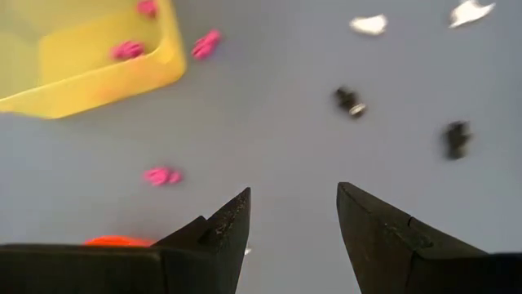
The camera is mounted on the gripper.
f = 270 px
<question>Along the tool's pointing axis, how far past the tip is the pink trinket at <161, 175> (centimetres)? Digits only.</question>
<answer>13.6</answer>
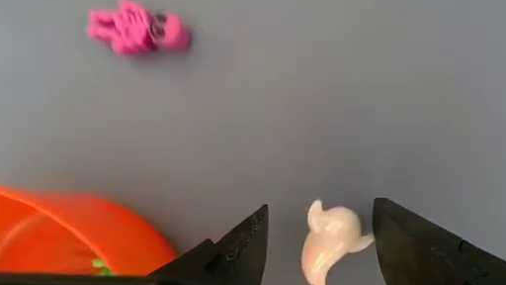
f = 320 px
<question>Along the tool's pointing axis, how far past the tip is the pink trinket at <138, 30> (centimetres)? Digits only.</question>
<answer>2.4</answer>
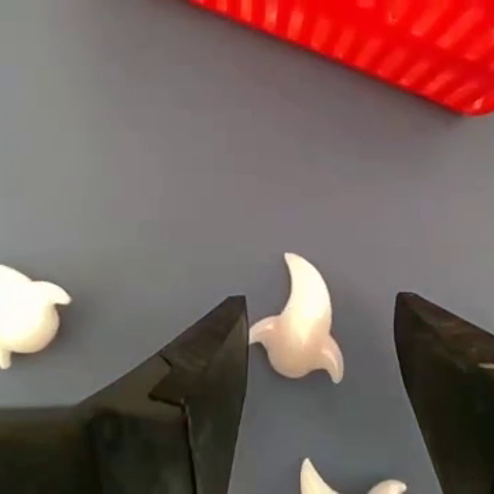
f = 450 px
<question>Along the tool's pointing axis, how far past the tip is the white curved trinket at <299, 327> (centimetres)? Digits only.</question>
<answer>0.7</answer>
